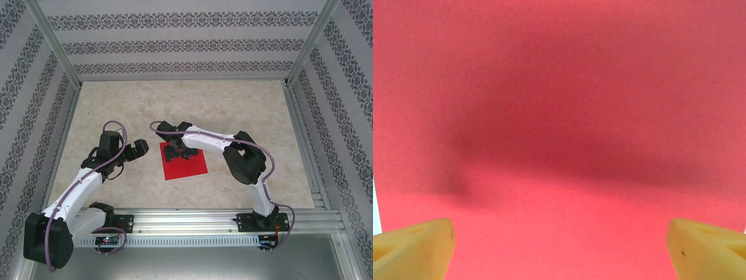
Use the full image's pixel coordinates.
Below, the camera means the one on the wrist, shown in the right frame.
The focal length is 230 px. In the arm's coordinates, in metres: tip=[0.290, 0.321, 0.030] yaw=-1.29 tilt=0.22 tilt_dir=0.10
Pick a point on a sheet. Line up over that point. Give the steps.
Sheet: pixel (559, 117)
Going straight down, the gripper lands at: (559, 203)
Error right in the image ≈ 0.000 m
Error up in the image ≈ 0.044 m
Image right, in the arm's axes = (cos(yaw), sin(yaw)) = (cos(-1.29), sin(-1.29)) = (0.277, -0.961)
Image up, in the arm's axes = (-sin(yaw), cos(yaw)) = (0.961, 0.277)
Move = error right × image right + error up × image up = 0.000 × (0.277, -0.961) + 0.044 × (0.961, 0.277) = (0.042, 0.012) m
Goal = tip + move = (0.290, 0.321) + (0.042, 0.012) = (0.332, 0.333) m
Length of the move = √(0.042² + 0.012²) = 0.044 m
Lined up to begin with (within 0.02 m)? 0.044 ≥ 0.02, so no
